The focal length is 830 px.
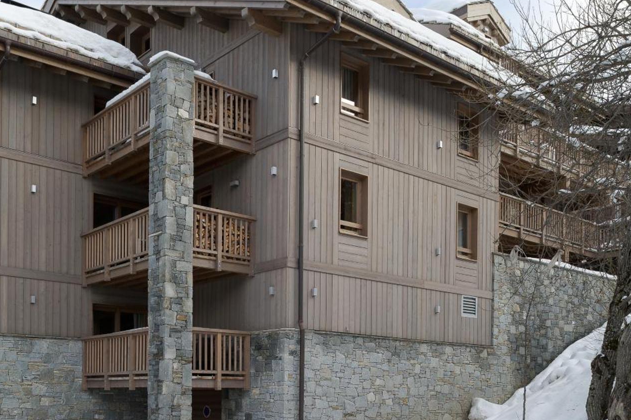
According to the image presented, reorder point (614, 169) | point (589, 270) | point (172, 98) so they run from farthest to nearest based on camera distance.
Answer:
point (589, 270)
point (172, 98)
point (614, 169)

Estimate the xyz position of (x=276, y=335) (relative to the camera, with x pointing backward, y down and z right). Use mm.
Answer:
(-15170, 2308, -711)

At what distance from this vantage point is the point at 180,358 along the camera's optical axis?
14.5 metres

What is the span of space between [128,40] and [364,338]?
385 inches

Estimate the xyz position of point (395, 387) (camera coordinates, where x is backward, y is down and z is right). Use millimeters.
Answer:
(-16806, 3569, 1592)

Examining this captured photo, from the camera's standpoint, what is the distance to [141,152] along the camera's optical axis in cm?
1670

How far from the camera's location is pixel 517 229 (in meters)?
21.9

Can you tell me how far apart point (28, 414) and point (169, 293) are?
14.4 feet

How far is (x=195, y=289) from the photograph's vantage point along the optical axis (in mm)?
17436

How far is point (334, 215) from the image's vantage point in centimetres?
1622

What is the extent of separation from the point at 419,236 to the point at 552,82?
8023 mm

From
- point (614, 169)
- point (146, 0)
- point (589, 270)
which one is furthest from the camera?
point (589, 270)

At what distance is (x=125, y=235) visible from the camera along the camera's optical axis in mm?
16467

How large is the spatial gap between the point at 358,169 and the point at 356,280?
7.31 ft

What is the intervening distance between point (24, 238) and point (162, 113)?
447 cm

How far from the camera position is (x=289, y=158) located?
15.6 m

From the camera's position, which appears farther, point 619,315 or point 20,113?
point 20,113

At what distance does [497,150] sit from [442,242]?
2981mm

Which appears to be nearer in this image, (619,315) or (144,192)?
(619,315)

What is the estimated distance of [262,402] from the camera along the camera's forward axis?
15124mm

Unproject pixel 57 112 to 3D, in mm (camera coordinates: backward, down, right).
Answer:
(-18016, -2160, -5721)

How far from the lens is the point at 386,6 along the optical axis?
21936 mm

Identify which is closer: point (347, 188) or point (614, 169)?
point (614, 169)
